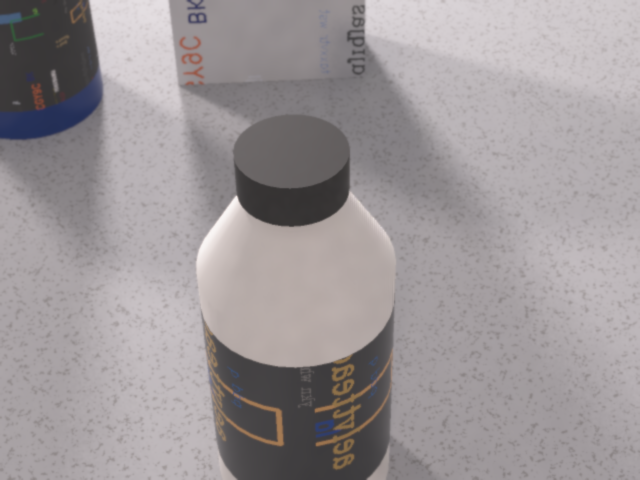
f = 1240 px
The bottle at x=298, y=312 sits 324 millimetres from the camera.
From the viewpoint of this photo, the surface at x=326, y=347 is 331 millimetres away.
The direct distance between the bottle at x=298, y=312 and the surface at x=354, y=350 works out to 23 millimetres.
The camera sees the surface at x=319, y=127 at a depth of 325 millimetres.
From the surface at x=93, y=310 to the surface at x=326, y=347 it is 153 millimetres.
